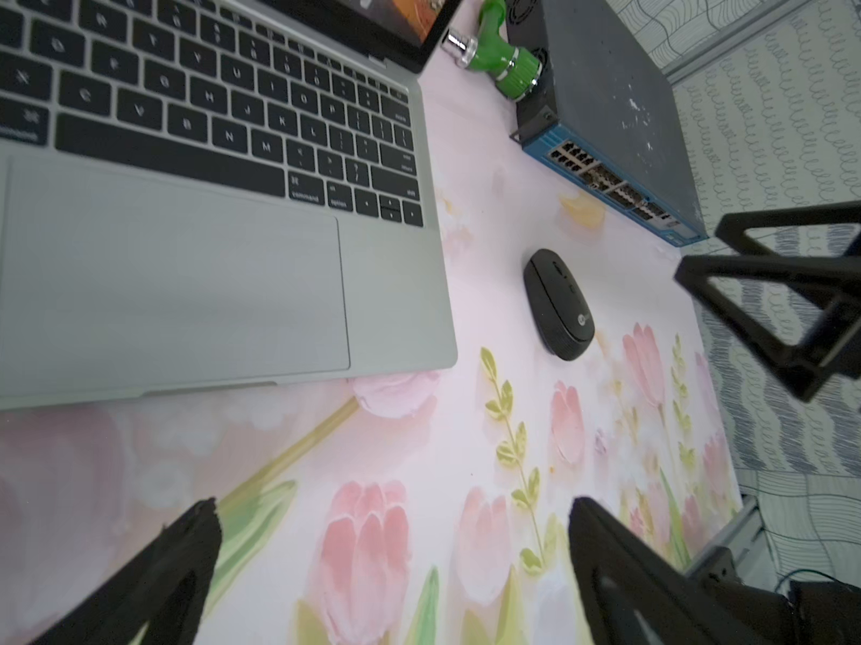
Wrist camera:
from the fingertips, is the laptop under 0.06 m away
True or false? false
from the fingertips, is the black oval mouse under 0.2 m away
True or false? false
